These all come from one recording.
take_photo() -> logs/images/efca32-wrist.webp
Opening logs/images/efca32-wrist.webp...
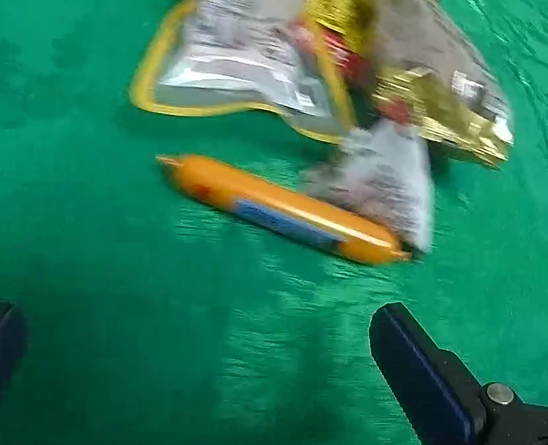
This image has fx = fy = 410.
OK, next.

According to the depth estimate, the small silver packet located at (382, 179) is 152 mm from the camera.
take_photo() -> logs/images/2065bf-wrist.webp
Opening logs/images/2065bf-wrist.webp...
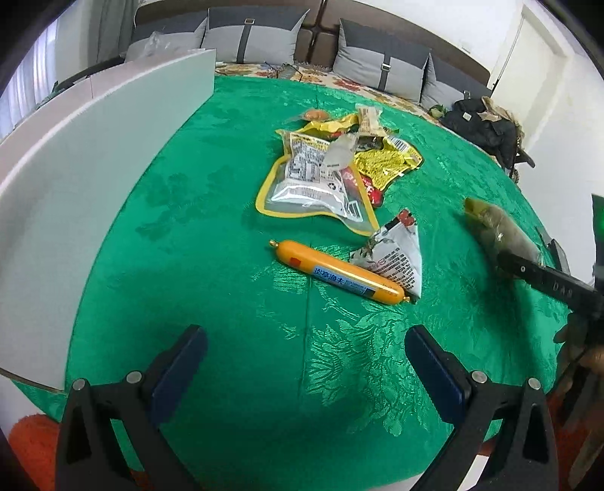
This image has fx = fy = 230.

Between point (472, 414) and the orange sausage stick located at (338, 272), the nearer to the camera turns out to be point (472, 414).
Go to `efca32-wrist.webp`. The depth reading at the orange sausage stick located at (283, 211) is 150 mm.
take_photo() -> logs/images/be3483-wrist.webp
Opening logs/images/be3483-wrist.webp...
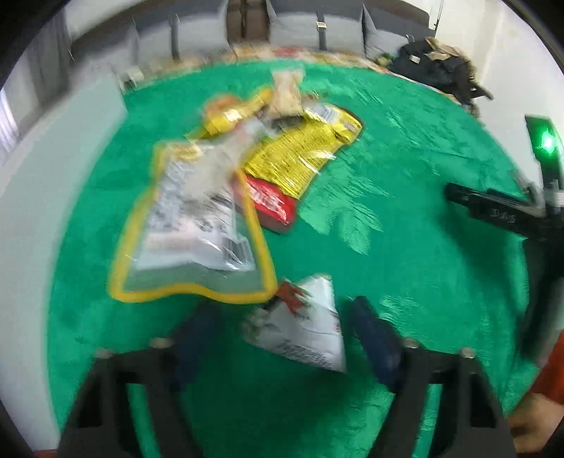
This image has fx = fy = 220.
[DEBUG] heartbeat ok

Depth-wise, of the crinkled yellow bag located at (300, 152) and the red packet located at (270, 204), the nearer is the red packet.
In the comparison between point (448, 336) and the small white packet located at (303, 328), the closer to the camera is the small white packet located at (303, 328).
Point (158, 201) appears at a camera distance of 130 mm.
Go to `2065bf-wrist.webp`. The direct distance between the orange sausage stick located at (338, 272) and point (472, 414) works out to 114 mm.
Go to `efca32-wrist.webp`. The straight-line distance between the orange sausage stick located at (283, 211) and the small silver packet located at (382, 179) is 40 mm.
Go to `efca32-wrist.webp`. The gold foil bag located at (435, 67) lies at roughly 161 mm from the camera.
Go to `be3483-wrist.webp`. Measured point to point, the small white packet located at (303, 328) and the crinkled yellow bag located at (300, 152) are 147 mm apart.
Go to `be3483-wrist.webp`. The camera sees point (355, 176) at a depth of 186 mm.
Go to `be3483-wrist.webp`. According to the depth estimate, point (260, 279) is 122 mm from the camera.
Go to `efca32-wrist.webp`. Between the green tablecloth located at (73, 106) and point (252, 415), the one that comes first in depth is point (252, 415).
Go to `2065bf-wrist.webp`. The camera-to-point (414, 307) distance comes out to 160 mm.
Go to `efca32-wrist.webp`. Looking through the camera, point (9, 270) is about 125 mm away.
